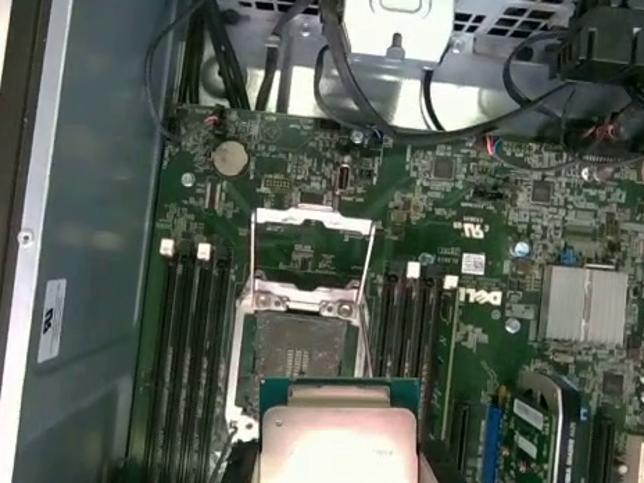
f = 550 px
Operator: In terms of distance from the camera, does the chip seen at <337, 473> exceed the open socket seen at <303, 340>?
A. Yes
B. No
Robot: B
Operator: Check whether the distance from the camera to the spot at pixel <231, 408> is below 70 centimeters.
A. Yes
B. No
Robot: A
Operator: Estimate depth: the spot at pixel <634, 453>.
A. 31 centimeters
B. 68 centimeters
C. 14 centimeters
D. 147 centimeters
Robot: A
